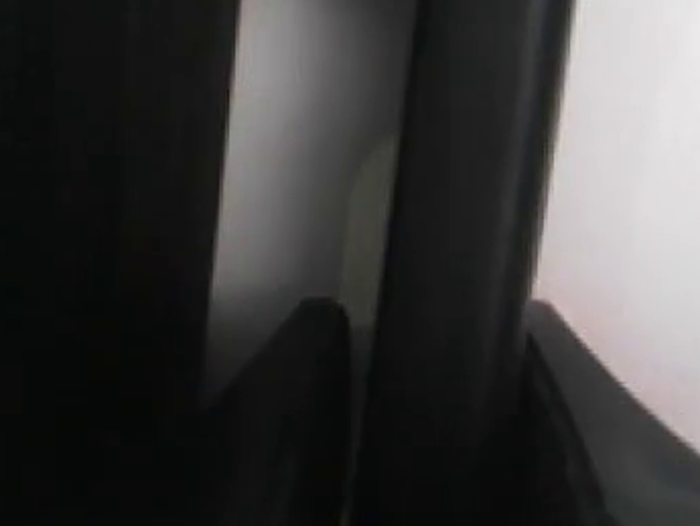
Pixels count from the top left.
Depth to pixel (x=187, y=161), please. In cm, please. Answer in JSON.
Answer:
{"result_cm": 11.0}
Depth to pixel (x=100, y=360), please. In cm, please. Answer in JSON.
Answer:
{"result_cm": 9.8}
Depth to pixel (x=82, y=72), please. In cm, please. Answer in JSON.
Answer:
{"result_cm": 8.6}
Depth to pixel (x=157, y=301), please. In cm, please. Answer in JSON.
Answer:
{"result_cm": 10.9}
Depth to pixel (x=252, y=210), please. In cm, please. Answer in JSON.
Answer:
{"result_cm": 13.5}
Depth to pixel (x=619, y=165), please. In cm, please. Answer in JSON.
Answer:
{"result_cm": 12.4}
